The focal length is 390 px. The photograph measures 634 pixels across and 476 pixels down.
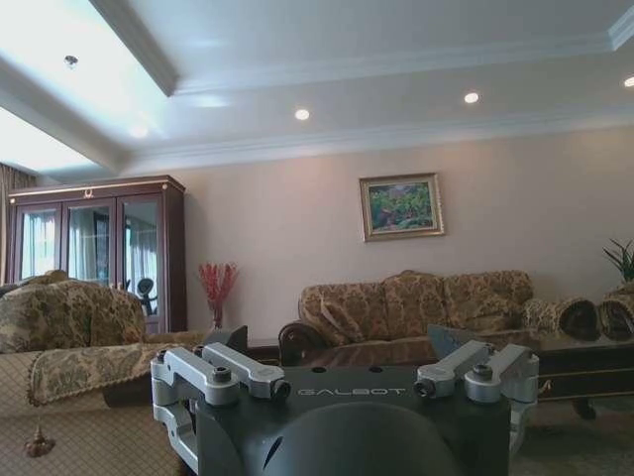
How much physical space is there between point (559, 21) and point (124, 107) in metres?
3.211

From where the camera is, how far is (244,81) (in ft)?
9.496

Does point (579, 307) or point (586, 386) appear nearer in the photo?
point (586, 386)

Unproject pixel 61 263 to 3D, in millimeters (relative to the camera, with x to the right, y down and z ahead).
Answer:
(-2186, 172, 3294)

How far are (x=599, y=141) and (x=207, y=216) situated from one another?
3.805 m

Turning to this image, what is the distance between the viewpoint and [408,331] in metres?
3.092

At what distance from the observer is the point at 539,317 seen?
278.6 centimetres

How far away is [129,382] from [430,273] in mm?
2819

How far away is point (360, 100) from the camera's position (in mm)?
3250

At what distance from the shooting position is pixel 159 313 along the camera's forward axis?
127.13 inches

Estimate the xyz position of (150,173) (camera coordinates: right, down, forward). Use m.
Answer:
(-1.669, -0.693, 3.848)

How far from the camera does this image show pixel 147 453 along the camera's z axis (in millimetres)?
1358

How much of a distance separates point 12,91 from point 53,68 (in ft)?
1.157

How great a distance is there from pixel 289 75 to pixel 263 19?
535 mm

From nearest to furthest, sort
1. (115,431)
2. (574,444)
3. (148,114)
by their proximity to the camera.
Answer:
1. (115,431)
2. (574,444)
3. (148,114)

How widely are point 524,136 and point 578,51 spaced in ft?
3.251

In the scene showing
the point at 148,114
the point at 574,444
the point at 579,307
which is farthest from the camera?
the point at 148,114

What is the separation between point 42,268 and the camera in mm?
3337

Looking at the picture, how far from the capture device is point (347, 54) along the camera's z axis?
2786 millimetres

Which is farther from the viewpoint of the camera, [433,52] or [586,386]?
[433,52]

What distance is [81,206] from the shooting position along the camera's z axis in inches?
133.46

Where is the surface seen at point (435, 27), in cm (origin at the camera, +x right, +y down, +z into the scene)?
(77.9, -144.0, 258.4)

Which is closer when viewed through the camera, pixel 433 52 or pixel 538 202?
pixel 433 52
